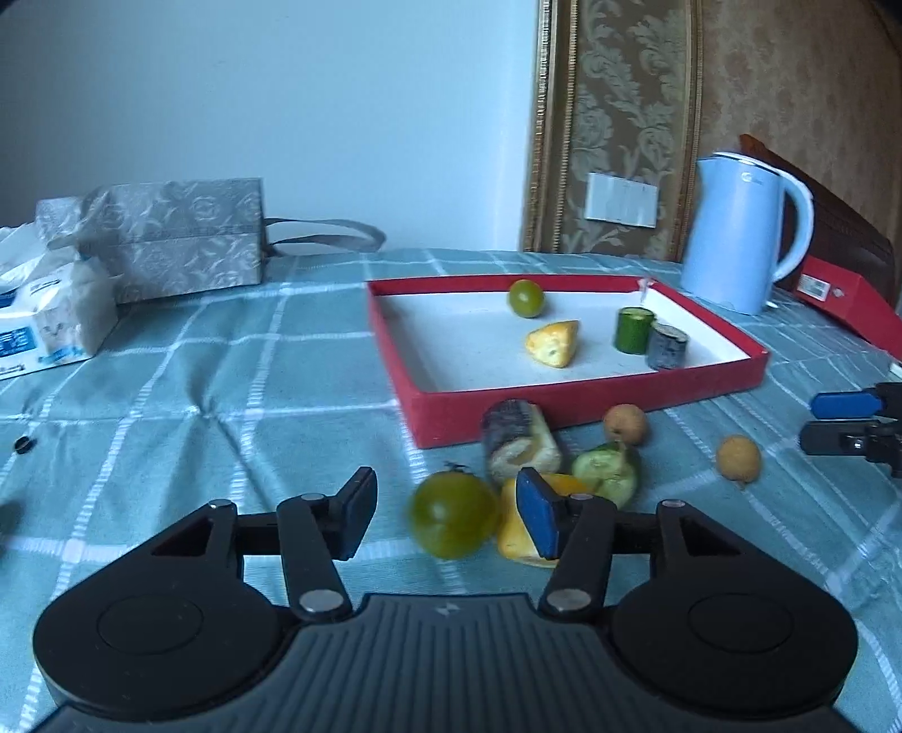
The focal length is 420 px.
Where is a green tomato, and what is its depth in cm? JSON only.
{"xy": [524, 296], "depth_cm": 36.7}
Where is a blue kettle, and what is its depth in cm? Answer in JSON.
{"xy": [731, 268], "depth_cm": 49.1}
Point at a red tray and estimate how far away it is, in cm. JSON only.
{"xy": [449, 337], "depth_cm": 33.3}
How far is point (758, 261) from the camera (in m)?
0.47
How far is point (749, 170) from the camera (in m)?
0.43
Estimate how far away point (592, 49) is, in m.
0.55
